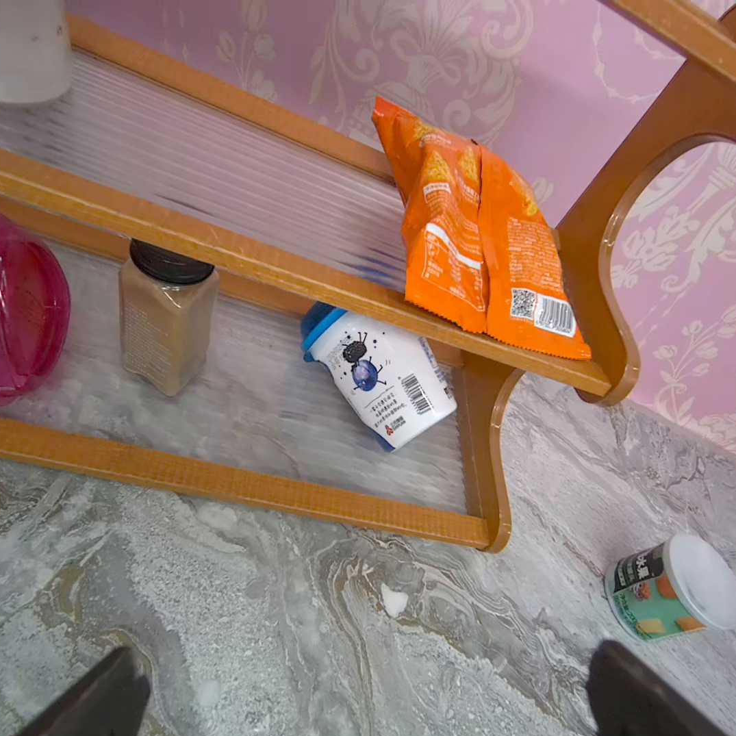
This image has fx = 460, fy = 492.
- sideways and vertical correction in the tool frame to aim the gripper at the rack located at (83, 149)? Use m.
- You'd move 0.132 m left and 0.090 m up.
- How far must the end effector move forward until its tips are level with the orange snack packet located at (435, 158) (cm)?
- Around 20.9 cm to go.
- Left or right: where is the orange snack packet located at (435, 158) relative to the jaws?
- Right.
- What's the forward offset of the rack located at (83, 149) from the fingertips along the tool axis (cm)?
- Approx. 17.9 cm.
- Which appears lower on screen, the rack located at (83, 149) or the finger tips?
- The finger tips are lower in the photo.
